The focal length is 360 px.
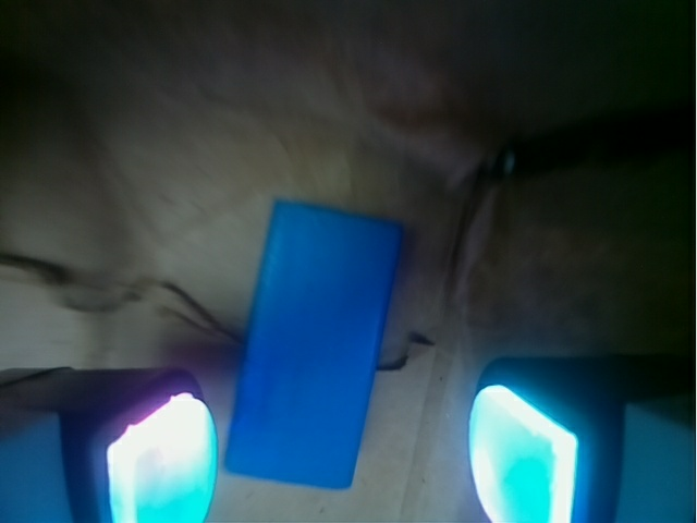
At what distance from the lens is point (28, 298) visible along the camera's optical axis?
0.09 metres

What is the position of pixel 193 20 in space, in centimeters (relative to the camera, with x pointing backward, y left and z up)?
(-8.4, 3.4, 6.0)

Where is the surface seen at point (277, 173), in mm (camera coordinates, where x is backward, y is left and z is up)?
(-94, 14, 24)

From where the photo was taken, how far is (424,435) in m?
0.10

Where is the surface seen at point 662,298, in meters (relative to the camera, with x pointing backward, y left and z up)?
(-0.102, -0.103, -0.010)

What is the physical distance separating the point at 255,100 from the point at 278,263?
45 mm

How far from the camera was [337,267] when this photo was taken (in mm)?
80

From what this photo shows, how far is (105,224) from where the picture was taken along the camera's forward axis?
0.284 feet

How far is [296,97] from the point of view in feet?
0.30

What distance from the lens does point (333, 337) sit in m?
0.08

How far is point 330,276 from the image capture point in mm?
80

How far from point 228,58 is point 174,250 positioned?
0.05 metres

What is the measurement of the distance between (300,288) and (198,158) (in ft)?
0.15

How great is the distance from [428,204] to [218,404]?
7.7 centimetres

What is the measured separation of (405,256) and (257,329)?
0.144 feet

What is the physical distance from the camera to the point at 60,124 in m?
0.09

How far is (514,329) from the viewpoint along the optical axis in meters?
0.10
